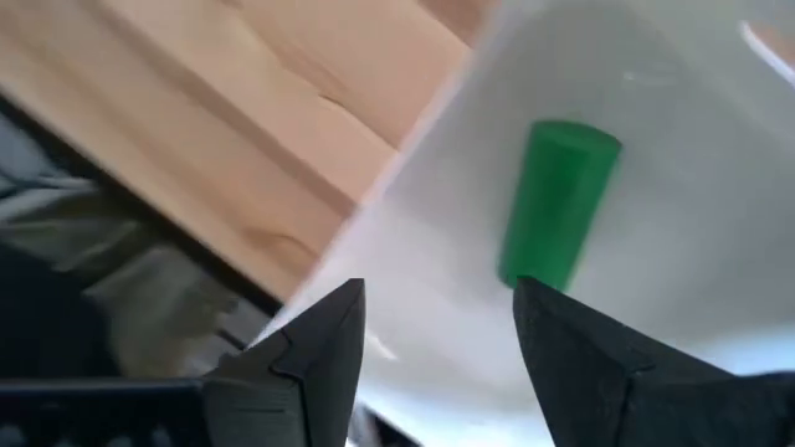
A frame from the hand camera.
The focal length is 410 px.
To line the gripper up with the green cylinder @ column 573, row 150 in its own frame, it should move 47mm to the right and 31mm up.
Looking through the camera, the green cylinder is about 138mm away.
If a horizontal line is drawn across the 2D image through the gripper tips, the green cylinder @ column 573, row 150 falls above it.
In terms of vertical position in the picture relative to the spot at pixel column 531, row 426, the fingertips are further up.
